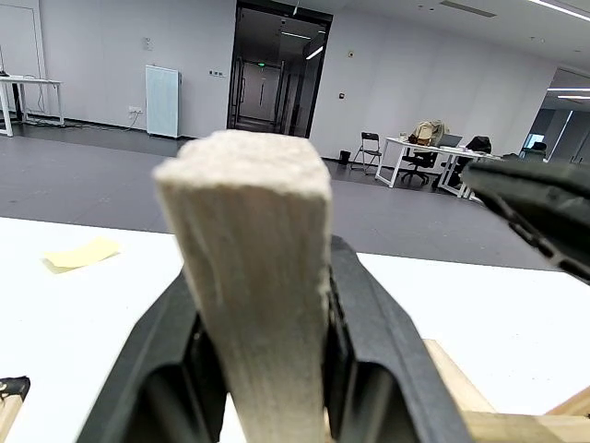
<question>Less than 20 centimeters from the camera: is that where the point at 504,383 is?</question>
<answer>nope</answer>
<question>How far from the point at 43,335 is the point at 96,261? A rough figure will do.</question>
<answer>12 centimeters</answer>
<question>Check if the point at 443,390 is closer to camera than the point at 96,261.</question>
<answer>yep</answer>
<question>quick q: the point at 96,302 farther from cam than the point at 525,205?</question>
<answer>yep</answer>
<question>distance the point at 504,383 and the point at 443,390
A rough figure will do.</question>
<answer>33 centimeters</answer>
<question>The point at 43,335 vs the point at 284,384, which is nearer the lens?</question>
<answer>the point at 284,384</answer>
<question>Give an estimate of the distance between the point at 284,384 and the point at 96,302. A rough figure will do.</question>
<answer>30 centimeters</answer>
